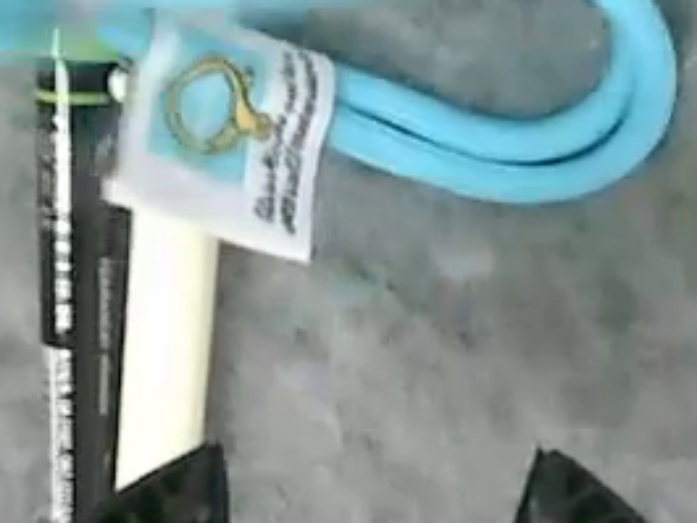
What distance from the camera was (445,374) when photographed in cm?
18.7

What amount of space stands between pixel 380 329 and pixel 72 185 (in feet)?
0.170

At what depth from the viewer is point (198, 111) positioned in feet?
0.567

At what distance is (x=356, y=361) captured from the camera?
186 millimetres

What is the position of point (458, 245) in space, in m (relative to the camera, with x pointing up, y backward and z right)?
(0.002, -0.183, 0.017)

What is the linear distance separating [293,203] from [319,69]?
0.067 feet

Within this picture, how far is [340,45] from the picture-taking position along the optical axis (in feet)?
0.590

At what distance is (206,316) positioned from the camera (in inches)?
7.10

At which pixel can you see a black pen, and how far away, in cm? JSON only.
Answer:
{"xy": [80, 303], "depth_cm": 18.0}

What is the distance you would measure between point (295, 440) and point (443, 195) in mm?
46

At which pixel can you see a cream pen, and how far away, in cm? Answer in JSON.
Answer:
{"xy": [164, 329], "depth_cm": 17.6}

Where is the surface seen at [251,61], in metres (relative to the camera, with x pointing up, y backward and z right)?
(0.029, -0.175, -0.014)

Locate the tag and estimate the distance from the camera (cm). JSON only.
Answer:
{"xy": [230, 124], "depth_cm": 17.4}

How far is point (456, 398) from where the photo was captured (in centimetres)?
18.7

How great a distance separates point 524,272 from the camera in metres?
0.183

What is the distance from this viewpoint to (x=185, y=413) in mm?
180

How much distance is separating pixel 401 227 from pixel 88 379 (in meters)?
0.054
